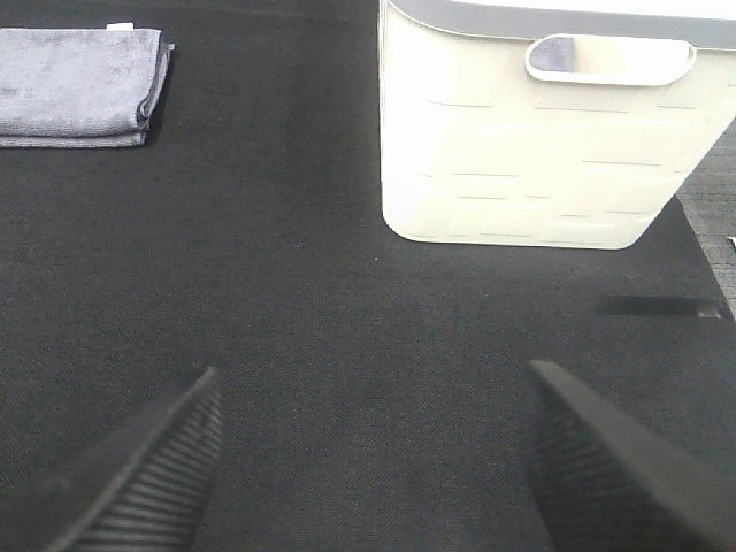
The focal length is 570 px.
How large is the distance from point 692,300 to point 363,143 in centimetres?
30.4

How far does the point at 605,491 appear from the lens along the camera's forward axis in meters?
0.086

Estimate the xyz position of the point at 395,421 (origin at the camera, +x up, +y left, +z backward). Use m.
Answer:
(-0.106, -0.017, -0.369)

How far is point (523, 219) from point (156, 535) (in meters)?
0.386

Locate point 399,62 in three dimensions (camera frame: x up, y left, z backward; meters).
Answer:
(0.117, -0.019, -0.348)

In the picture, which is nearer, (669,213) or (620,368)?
(620,368)

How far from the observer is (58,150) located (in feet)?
1.663

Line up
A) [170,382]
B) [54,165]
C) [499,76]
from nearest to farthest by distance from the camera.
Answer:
[499,76] → [170,382] → [54,165]

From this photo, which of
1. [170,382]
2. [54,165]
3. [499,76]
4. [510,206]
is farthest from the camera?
[54,165]

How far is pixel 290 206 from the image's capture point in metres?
0.482

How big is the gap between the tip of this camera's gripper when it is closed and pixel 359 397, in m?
0.264

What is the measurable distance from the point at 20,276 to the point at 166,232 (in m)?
0.104

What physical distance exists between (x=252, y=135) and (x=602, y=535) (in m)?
0.497

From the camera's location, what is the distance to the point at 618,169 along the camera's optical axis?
1.280 ft

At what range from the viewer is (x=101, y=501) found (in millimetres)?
71

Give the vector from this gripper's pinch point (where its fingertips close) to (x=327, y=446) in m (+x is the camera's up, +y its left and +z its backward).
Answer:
(-0.086, 0.025, -0.235)

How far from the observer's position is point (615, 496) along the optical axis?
8.2 cm

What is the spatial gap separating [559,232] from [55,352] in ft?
1.216

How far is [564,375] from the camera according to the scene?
0.109 m

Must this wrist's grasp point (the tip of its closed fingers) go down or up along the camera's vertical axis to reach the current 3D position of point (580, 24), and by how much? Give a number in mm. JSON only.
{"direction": "up", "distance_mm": 152}

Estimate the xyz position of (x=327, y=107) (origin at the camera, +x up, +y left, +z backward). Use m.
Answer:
(0.147, 0.041, -0.570)

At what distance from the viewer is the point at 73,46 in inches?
22.46

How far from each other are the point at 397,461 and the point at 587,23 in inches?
10.60

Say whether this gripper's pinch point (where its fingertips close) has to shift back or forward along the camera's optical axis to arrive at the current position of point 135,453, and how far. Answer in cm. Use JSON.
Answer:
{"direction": "back", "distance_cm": 3.7}

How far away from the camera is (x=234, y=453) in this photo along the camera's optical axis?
0.349m
